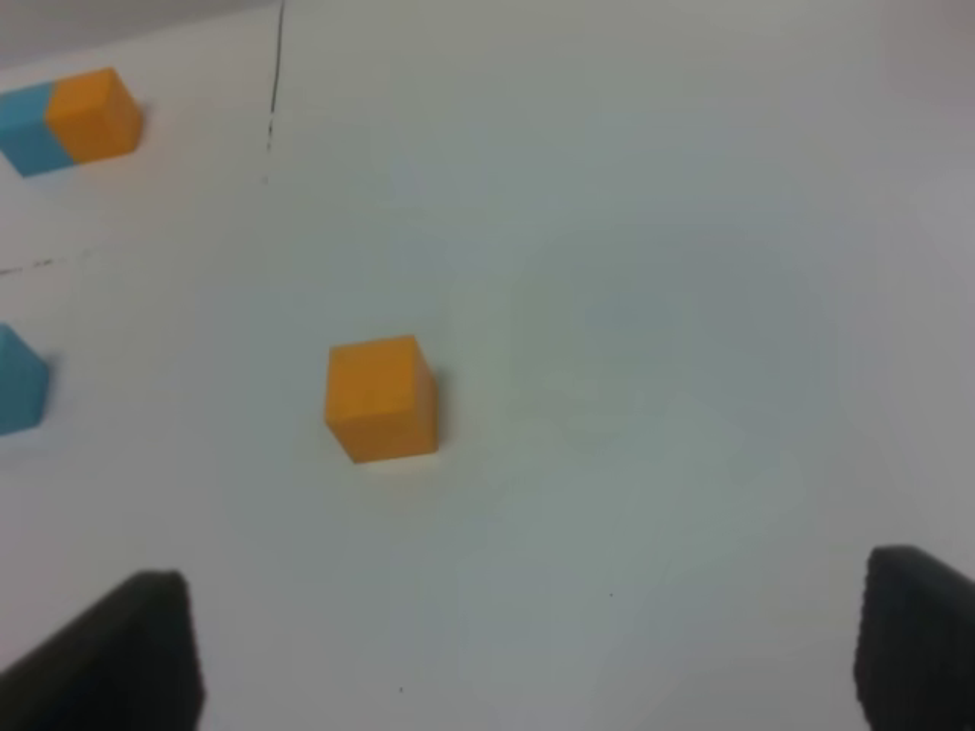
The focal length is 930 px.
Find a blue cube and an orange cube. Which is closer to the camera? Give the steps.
Blue cube: at (22, 369), depth ≈ 40.8 cm
Orange cube: at (381, 395), depth ≈ 34.7 cm
Depths: 34.7 < 40.8
Closer to the camera: orange cube
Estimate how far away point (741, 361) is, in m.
0.371
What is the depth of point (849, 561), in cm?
31.7
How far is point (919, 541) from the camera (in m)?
0.316
